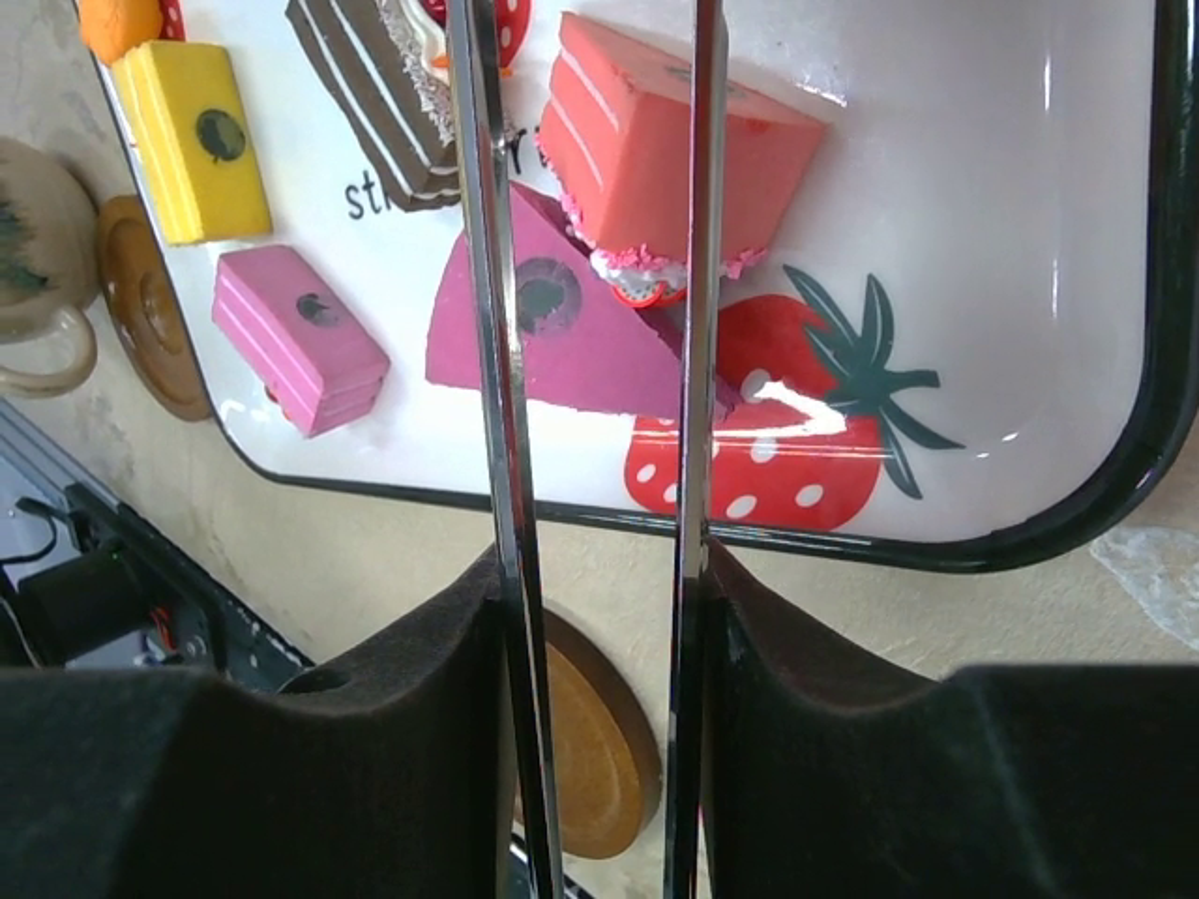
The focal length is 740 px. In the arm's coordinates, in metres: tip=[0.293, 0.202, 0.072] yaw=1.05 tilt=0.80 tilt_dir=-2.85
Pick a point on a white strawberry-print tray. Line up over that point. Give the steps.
White strawberry-print tray: at (943, 388)
Going straight down, the gripper lands at: (733, 458)
Gap right in the image ≈ 0.047 m
Gap up in the image ≈ 0.026 m
Image right, in the arm's axes = (cos(yaw), sin(yaw)) = (cos(1.05), sin(1.05)) = (0.498, 0.867)
Image up, in the arm's axes = (-sin(yaw), cos(yaw)) = (-0.867, 0.498)
Move = gap right × image right + gap up × image up = 0.047 × (0.498, 0.867) + 0.026 × (-0.867, 0.498) = (0.001, 0.054) m
Goal = tip + move = (0.293, 0.202) + (0.001, 0.054) = (0.294, 0.256) m
Distance to move = √(0.001² + 0.054²) = 0.054 m
Lined up before the move (within 0.02 m)? 0.054 ≥ 0.02, so no
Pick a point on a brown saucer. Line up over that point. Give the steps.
Brown saucer: at (143, 308)
Going straight down, the gripper lands at: (733, 458)
Gap right in the image ≈ -0.329 m
Gap up in the image ≈ 0.007 m
Image right, in the arm's axes = (cos(yaw), sin(yaw)) = (cos(1.05), sin(1.05)) = (0.498, 0.867)
Image up, in the arm's axes = (-sin(yaw), cos(yaw)) = (-0.867, 0.498)
Move = gap right × image right + gap up × image up = -0.329 × (0.498, 0.867) + 0.007 × (-0.867, 0.498) = (-0.170, -0.282) m
Goal = tip + move = (0.293, 0.202) + (-0.170, -0.282) = (0.123, -0.080) m
Distance to move = √((-0.170)² + (-0.282)²) = 0.329 m
Lined up before the move (within 0.02 m)? 0.329 ≥ 0.02, so no
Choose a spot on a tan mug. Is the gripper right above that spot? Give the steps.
Tan mug: at (47, 214)
Going straight down, the gripper lands at: (733, 458)
Gap right in the image ≈ -0.350 m
Gap up in the image ≈ 0.053 m
Image right, in the arm's axes = (cos(yaw), sin(yaw)) = (cos(1.05), sin(1.05)) = (0.498, 0.867)
Image up, in the arm's axes = (-sin(yaw), cos(yaw)) = (-0.867, 0.498)
Move = gap right × image right + gap up × image up = -0.350 × (0.498, 0.867) + 0.053 × (-0.867, 0.498) = (-0.220, -0.277) m
Goal = tip + move = (0.293, 0.202) + (-0.220, -0.277) = (0.073, -0.075) m
Distance to move = √((-0.220)² + (-0.277)²) = 0.354 m
Lined up (within 0.02 m)? 0.354 ≥ 0.02, so no
